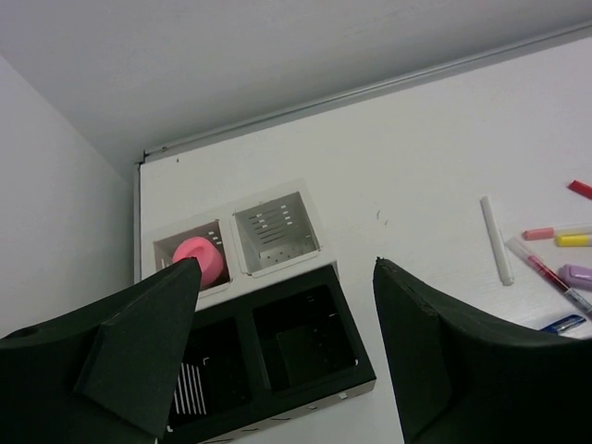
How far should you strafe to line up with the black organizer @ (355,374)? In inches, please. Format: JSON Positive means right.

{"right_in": 2.1}

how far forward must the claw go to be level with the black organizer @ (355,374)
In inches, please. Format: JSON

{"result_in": 0.5}

